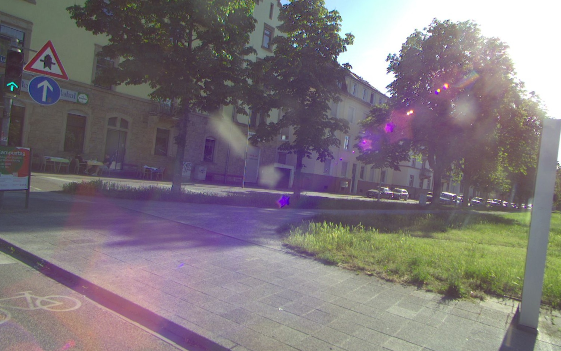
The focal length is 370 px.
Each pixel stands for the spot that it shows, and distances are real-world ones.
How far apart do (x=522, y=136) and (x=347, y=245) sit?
34.2m

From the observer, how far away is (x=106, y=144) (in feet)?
79.9

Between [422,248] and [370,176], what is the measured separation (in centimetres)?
4310

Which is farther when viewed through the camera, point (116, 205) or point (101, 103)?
point (101, 103)

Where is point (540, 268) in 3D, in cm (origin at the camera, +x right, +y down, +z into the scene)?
(295, 102, 392)

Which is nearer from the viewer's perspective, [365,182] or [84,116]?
[84,116]

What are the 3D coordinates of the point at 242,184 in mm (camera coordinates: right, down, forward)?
(-3226, 762, 32699)

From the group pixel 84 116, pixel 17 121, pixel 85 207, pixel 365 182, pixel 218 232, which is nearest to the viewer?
pixel 218 232

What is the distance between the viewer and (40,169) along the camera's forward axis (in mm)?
21673

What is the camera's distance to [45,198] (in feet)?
35.4

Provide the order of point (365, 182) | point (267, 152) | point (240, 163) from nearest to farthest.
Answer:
point (240, 163) < point (267, 152) < point (365, 182)

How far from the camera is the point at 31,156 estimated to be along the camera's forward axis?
2055 cm

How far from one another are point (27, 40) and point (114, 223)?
18260 millimetres

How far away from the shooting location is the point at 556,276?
255 inches

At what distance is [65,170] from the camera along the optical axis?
74.4ft

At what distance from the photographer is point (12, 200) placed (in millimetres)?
9597

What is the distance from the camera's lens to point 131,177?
25220 mm

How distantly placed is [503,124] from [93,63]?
28905 millimetres

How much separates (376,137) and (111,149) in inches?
673

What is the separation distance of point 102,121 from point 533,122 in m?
38.2

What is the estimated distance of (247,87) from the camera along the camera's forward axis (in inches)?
495

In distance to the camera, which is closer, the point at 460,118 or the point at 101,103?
the point at 101,103

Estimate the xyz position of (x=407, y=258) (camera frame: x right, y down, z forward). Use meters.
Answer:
(2.39, 1.48, 6.66)
